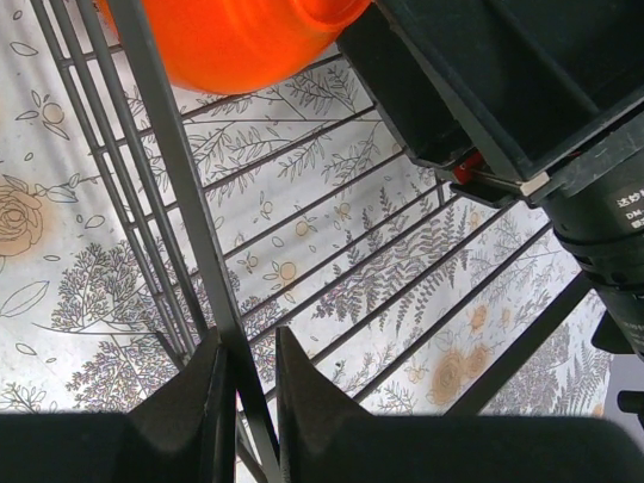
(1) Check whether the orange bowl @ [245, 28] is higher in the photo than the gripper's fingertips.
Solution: yes
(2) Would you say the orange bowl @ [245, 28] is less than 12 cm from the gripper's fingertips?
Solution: yes
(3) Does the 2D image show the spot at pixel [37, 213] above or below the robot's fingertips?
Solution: above
